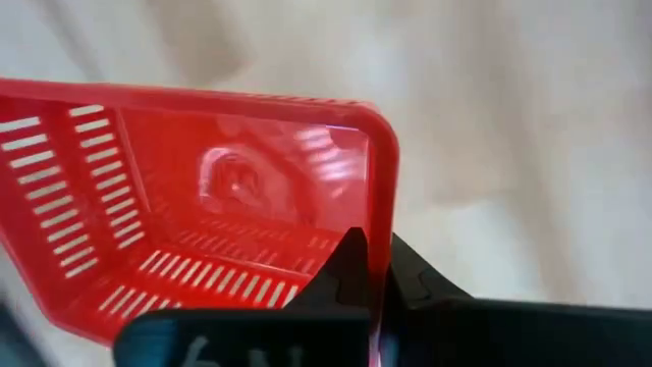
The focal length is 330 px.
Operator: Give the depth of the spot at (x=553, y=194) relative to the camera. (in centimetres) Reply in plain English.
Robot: The estimated depth of the spot at (x=553, y=194) from the camera is 22.8 centimeters.
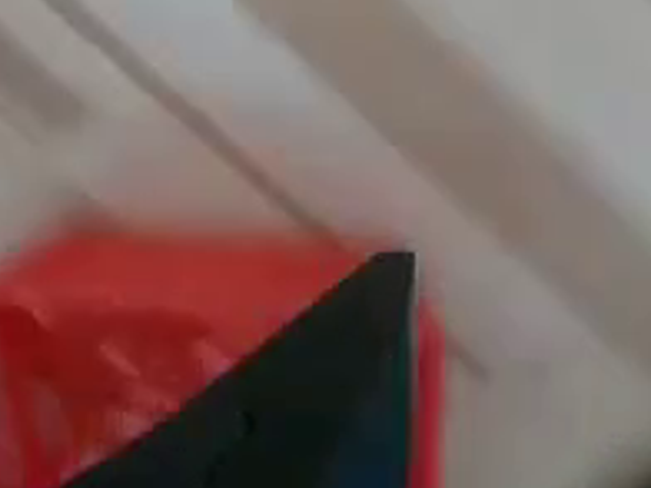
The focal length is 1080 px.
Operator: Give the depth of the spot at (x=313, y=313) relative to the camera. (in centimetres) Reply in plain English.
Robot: The estimated depth of the spot at (x=313, y=313) from the camera is 8.7 centimeters.
